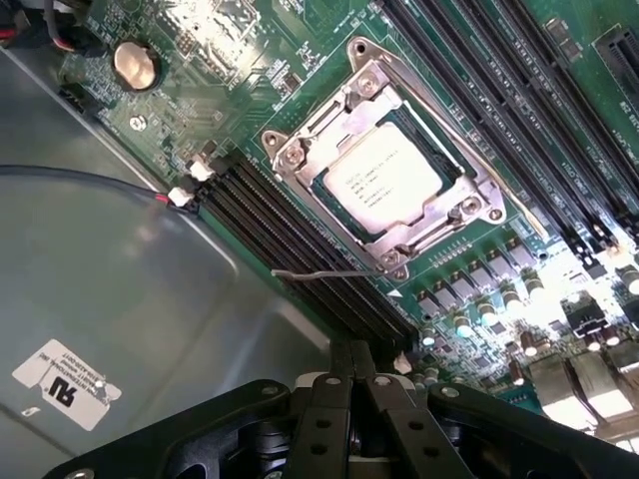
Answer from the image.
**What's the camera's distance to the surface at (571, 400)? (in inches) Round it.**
Around 8 in.

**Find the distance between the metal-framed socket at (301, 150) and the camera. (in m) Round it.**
Approximately 0.18 m.

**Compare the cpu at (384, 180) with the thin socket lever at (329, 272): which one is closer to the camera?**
That's the cpu.

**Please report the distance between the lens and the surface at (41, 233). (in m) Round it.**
About 0.15 m.

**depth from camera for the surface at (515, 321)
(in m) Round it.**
Depth: 0.21 m.

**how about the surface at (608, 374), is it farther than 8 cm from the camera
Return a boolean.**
True

